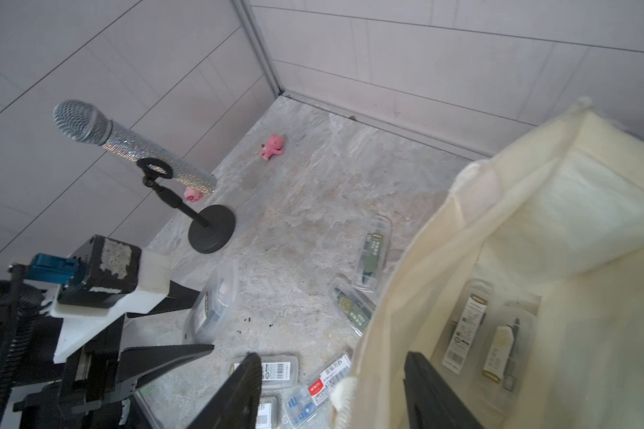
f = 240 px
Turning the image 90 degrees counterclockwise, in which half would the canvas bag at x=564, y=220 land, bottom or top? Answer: top
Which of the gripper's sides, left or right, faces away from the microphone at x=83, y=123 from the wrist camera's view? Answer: right
